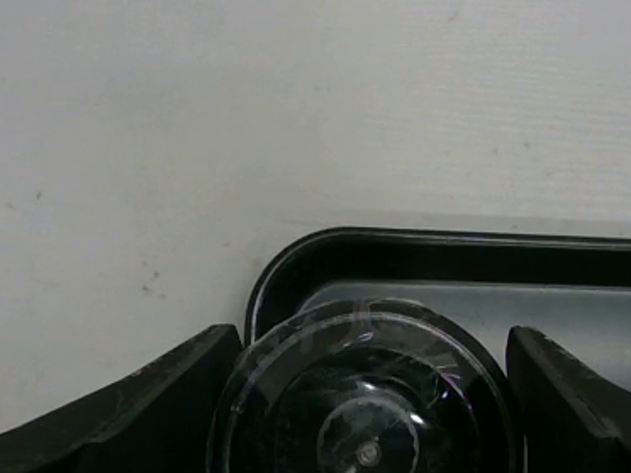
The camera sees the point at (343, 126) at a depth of 29.2 centimeters.
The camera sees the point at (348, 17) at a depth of 30.6 centimeters.
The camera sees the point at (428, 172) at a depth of 28.7 centimeters.
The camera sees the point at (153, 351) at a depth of 26.8 centimeters.
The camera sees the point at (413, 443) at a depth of 11.8 centimeters.
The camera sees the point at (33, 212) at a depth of 28.3 centimeters.
